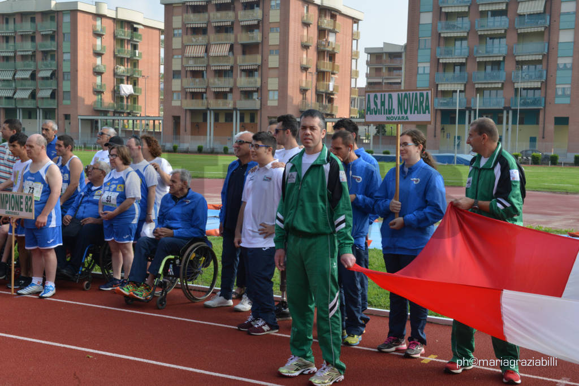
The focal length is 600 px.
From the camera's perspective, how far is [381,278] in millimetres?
5172

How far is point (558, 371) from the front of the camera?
220 inches

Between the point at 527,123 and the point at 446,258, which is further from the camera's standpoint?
the point at 527,123

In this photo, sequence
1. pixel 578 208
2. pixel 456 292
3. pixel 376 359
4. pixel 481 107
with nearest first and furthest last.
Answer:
pixel 456 292
pixel 376 359
pixel 578 208
pixel 481 107

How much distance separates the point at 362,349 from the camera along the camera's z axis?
6277mm

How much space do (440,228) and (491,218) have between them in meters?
0.47

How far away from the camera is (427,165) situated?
20.0 ft

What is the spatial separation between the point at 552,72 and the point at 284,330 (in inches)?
2656

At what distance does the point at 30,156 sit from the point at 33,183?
38 cm

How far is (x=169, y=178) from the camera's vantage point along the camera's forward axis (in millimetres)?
8961

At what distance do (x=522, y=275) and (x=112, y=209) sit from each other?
569 centimetres

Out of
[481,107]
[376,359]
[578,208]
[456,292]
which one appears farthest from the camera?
[481,107]

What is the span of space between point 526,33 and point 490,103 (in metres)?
8.73

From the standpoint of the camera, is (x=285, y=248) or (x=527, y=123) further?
(x=527, y=123)

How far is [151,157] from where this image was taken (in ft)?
30.4

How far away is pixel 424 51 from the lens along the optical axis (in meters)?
71.8

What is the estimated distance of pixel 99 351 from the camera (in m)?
6.09

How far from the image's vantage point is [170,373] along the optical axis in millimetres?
5488

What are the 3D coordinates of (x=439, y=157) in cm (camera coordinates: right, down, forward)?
(1274, -302, 5078)

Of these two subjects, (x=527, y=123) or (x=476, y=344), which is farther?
(x=527, y=123)

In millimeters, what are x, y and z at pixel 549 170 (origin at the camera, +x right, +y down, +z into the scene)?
(19784, -1679, 45562)

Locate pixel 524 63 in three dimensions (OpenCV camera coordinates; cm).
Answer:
(2663, -1474, 6781)

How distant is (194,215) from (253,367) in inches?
123
